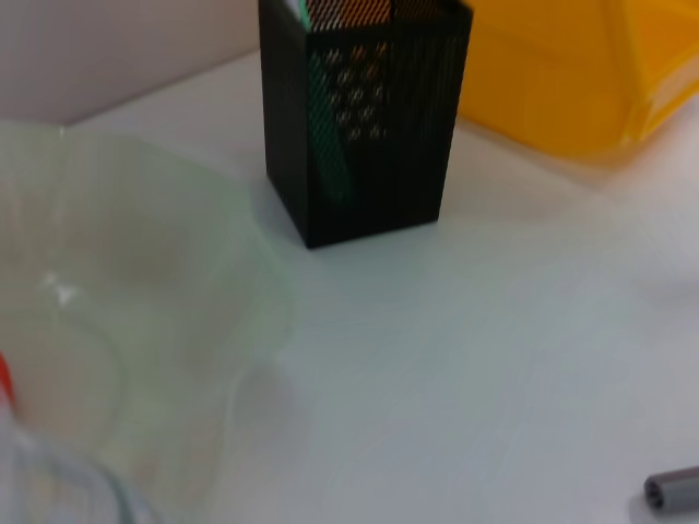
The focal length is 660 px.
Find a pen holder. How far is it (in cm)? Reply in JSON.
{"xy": [366, 131], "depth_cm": 28.0}
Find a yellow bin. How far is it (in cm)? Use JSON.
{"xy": [569, 78], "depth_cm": 33.8}
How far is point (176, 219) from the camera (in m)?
0.274
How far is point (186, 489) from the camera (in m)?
0.222
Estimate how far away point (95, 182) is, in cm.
28.8
